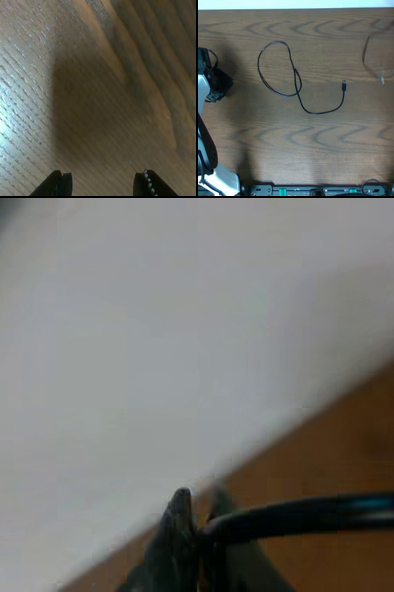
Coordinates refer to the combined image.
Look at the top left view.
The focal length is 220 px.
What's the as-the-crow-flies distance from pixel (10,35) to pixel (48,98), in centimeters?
It comes to 3.7cm.

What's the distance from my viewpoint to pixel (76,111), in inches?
Roughly 5.0in from the viewpoint.

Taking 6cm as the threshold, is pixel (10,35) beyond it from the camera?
Yes

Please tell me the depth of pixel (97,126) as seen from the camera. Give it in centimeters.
Looks like 13.3cm.

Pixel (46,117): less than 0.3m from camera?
Yes

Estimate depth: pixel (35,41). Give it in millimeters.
Close to 115mm.

